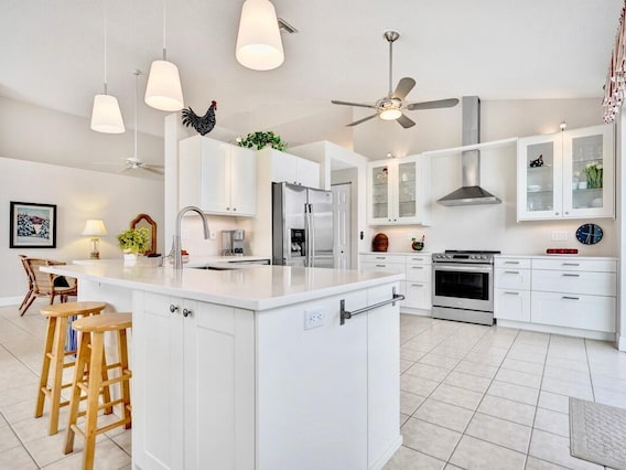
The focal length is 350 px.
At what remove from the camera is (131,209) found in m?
7.47

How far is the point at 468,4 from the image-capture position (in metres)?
2.75

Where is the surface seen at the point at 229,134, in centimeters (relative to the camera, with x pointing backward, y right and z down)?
(-487, -115, -139)

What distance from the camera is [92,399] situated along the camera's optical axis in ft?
5.76

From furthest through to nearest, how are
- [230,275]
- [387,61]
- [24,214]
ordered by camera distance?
1. [24,214]
2. [387,61]
3. [230,275]

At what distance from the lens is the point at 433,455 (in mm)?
1857

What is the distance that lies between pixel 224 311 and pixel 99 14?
157 inches

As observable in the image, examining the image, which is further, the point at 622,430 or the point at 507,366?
the point at 507,366

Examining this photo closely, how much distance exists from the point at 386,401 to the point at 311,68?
3881 mm

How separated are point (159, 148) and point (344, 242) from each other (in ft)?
17.0

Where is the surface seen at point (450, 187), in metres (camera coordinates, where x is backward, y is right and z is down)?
(-5.40, 2.10, -0.73)

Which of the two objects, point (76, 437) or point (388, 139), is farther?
point (388, 139)

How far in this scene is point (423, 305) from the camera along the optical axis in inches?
200

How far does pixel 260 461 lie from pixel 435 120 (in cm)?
539

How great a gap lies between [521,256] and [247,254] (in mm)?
3447

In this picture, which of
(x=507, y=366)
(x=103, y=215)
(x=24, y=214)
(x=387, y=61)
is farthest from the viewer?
(x=103, y=215)

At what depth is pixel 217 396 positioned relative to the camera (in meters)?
1.26

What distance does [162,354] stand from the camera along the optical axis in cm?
150

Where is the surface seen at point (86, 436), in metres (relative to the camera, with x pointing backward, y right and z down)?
(-1.72, -1.10, 0.98)

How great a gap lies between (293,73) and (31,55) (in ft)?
11.5

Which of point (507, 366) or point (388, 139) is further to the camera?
point (388, 139)

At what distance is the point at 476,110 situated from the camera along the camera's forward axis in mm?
4996

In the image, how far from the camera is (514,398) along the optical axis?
8.23 feet
